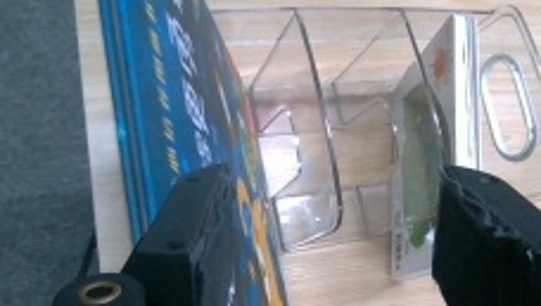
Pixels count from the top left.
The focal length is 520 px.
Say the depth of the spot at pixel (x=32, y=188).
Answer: approximately 100 cm
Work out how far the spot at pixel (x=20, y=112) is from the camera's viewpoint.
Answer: approximately 104 cm
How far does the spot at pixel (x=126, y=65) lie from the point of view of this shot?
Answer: approximately 13 cm
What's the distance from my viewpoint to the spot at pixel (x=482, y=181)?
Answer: approximately 10 cm
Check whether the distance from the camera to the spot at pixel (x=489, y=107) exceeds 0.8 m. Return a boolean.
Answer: false
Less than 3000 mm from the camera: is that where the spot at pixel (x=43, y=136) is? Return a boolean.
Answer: true
